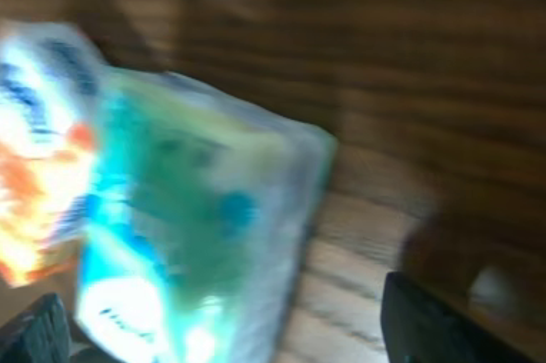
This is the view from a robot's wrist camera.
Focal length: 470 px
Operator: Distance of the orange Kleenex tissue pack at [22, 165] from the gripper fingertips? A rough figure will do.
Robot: 7cm
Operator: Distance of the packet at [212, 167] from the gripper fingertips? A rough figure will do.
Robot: 3cm
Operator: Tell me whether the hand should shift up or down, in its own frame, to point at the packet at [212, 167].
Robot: up
